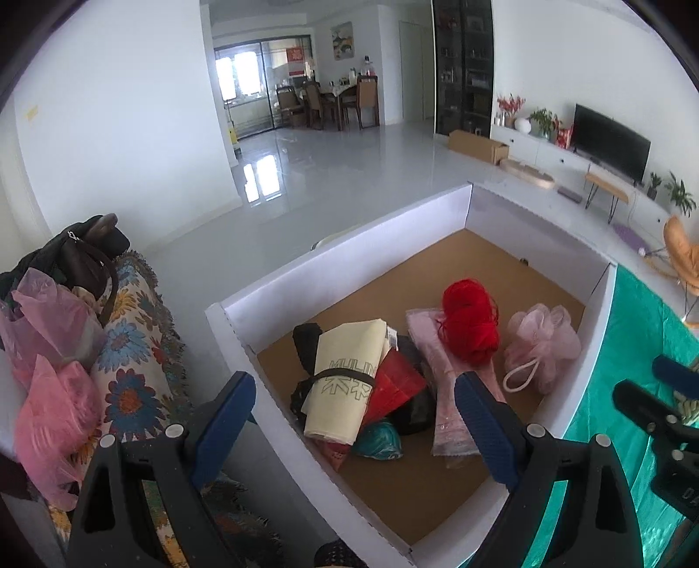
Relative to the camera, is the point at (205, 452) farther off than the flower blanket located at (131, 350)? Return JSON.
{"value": false}

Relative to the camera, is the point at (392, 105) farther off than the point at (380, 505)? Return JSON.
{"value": true}

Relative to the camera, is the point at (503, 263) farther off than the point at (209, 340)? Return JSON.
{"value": false}

